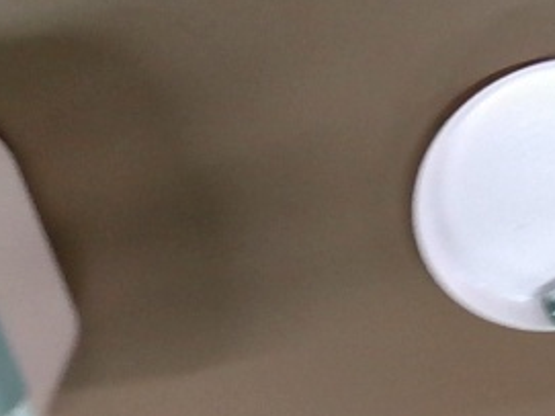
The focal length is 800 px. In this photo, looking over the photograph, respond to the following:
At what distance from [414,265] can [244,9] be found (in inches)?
7.74

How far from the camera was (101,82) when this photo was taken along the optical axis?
508 millimetres

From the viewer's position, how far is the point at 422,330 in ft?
1.81

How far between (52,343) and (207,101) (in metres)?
0.18

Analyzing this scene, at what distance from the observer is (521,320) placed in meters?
0.52

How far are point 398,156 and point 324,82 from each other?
6.5 centimetres

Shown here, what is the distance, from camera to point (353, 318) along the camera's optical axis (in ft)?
1.82

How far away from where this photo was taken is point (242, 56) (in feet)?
1.60

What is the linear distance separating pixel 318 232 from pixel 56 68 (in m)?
0.19

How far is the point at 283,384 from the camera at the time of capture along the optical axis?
589mm

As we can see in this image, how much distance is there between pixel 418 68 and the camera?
47.5 centimetres

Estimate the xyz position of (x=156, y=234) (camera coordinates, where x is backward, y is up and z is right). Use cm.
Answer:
(-54.9, -1.9, -8.0)

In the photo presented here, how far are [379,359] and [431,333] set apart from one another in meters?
0.04

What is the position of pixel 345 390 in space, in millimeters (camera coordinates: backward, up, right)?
(-583, -137, 51)

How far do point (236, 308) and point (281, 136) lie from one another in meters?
0.13

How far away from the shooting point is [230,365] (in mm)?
588

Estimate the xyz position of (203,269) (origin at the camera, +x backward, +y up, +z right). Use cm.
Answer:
(-55.6, -4.4, -4.9)

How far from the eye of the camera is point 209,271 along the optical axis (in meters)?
0.56
